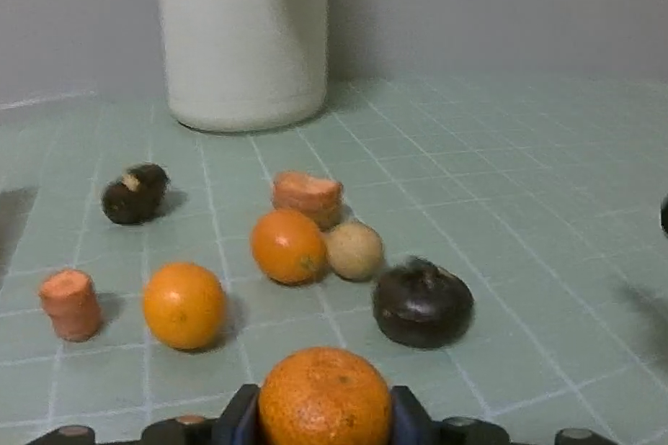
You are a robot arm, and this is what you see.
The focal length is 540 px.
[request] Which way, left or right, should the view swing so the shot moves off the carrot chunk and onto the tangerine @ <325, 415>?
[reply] right
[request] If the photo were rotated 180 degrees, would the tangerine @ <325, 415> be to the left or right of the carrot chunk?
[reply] left
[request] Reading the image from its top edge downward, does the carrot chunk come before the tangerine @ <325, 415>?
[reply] yes
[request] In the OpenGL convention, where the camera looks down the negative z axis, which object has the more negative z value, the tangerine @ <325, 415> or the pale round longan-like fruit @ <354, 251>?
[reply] the pale round longan-like fruit
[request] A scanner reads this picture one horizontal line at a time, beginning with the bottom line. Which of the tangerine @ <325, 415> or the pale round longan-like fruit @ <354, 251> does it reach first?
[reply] the tangerine
